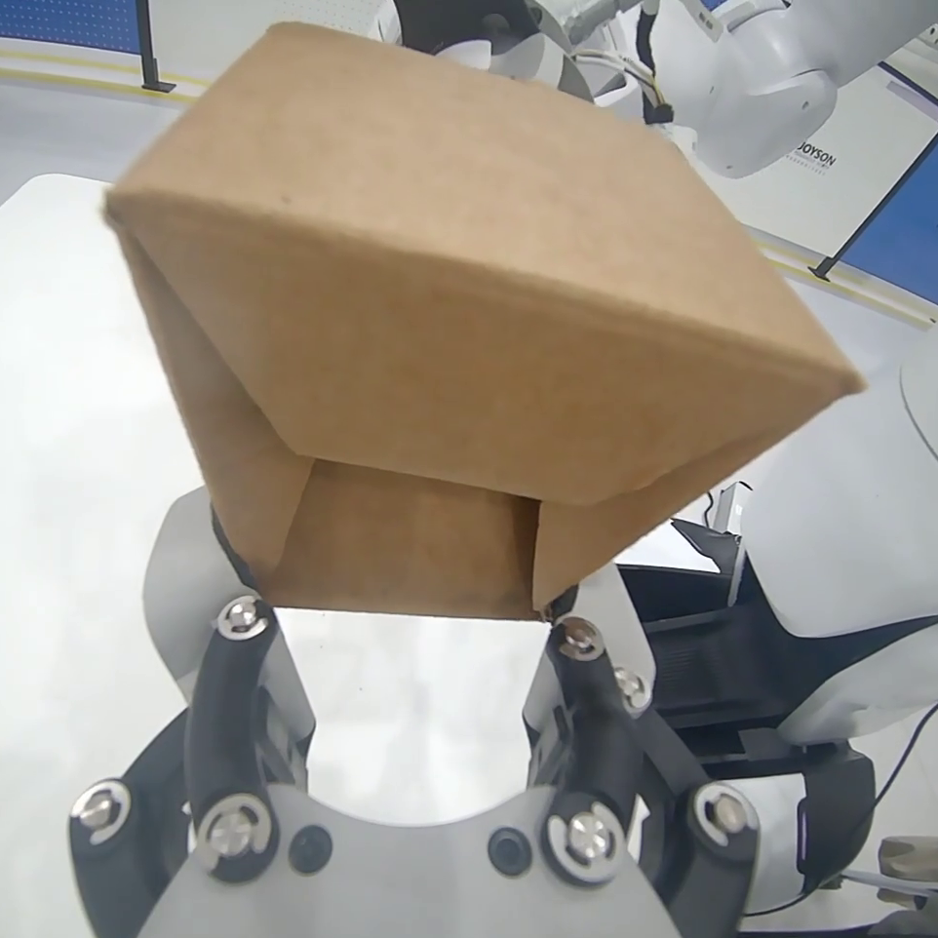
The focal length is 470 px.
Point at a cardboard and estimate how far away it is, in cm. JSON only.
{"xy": [462, 329], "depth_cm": 4.7}
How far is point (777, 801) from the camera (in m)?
0.568
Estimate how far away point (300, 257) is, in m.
0.042
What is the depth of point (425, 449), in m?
0.067
